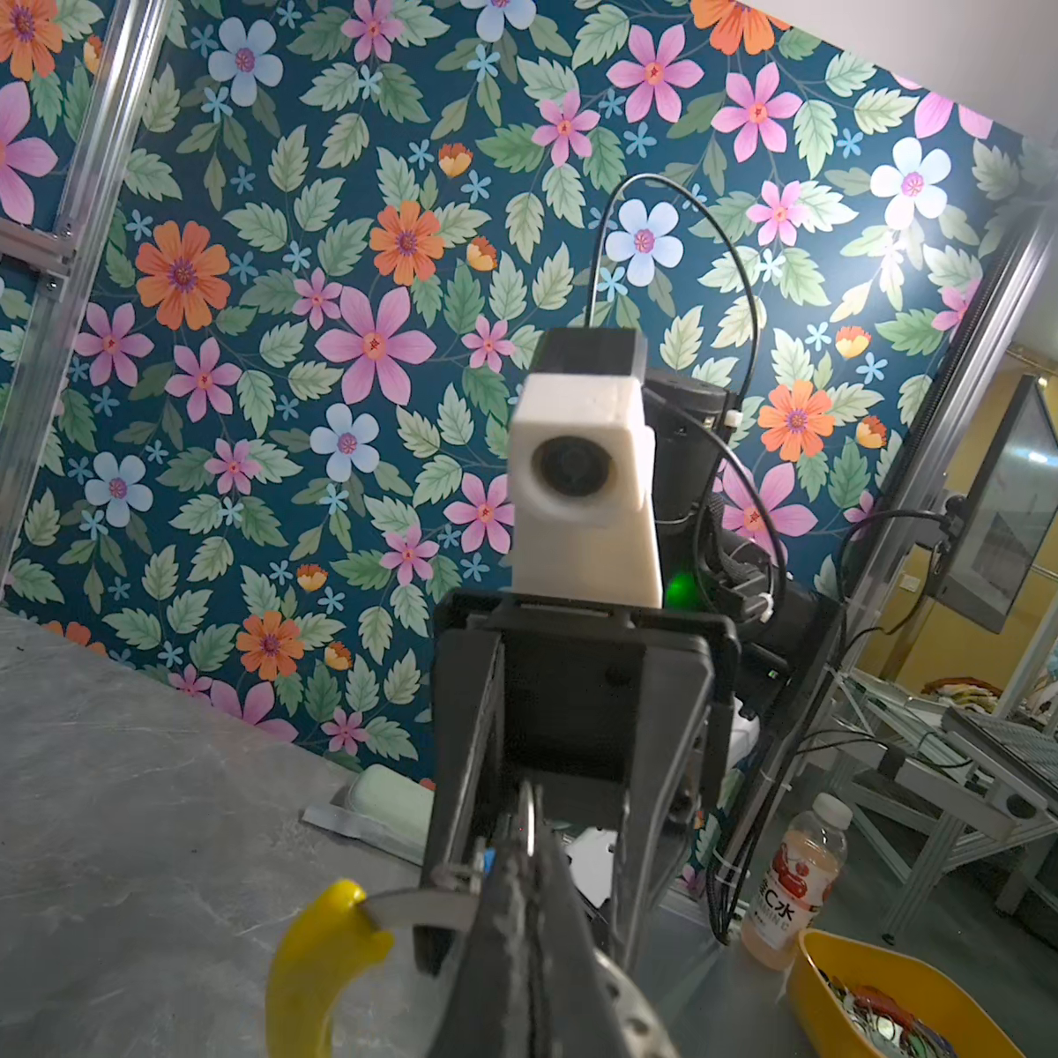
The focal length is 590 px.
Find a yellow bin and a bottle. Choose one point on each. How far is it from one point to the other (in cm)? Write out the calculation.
Yellow bin: pixel (859, 964), depth ≈ 69.7 cm
Bottle: pixel (806, 868), depth ≈ 68.0 cm
Difference across the image ≈ 13.5 cm
Depth difference = 69.7 − 68.0 = 1.7 cm
Straight-line distance = √(difference across the image² + depth difference²) = √(13.5² + 1.7²) = 13.6 cm
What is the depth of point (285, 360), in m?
0.724
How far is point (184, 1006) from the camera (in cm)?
40.7
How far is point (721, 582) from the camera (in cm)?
30.8
